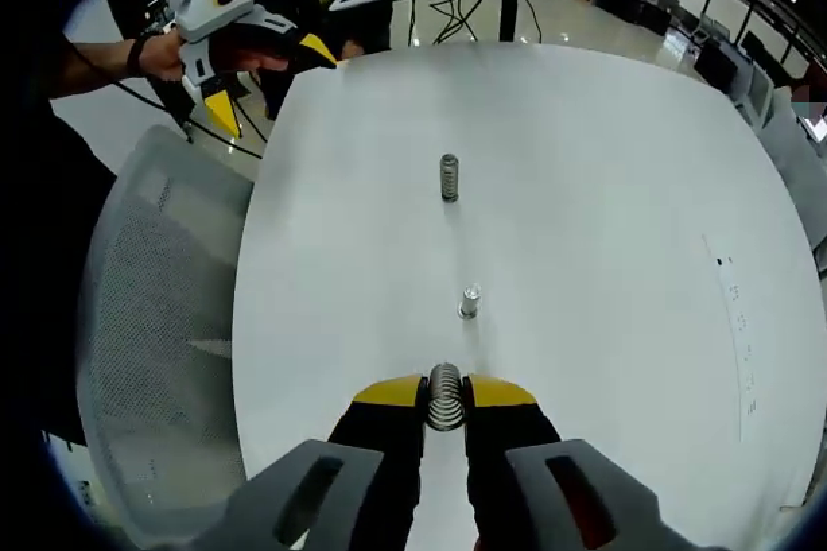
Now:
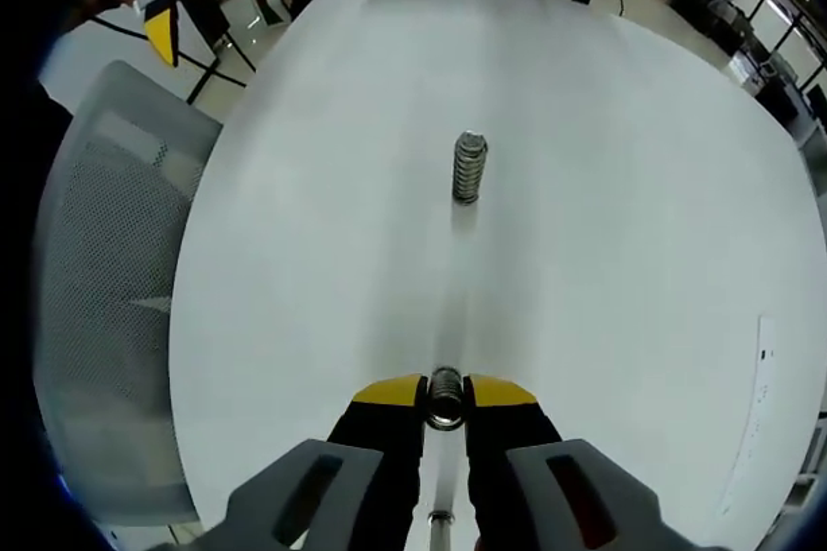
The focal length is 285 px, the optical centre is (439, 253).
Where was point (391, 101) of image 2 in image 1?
[386, 148]
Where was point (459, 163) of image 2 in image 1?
[445, 174]
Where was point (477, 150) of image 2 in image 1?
[453, 162]
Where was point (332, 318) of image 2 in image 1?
[380, 290]
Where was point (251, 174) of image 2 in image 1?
[293, 213]
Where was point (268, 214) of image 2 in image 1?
[316, 236]
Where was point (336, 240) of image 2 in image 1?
[372, 241]
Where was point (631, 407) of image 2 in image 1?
[607, 308]
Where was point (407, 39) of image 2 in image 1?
[384, 102]
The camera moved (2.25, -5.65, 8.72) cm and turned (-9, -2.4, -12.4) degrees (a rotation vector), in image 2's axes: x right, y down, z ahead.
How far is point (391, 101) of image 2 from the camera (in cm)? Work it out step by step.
Match in image 1: (386, 148)
Lens distortion: too large to triangulate
Depth by eye: about 20.2 cm
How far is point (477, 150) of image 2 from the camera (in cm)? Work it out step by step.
Match in image 1: (453, 162)
Lens distortion: small
Without the rotation = (453, 162) rotated by (9, 2.4, 12.4) degrees = (492, 116)
Parallax in y = 116 - 150 = -34 px
Pixels from centre = 116 - 253 = -137 px
Depth = (focal length * move down - pixels from centre * move ahead) / parallax = (285 * (-5.65) - (-137) * 8.72) / (-34) = (-1610.25 - (-1194.64)) / (-34) = -415.61 / (-34) = 12.2 cm
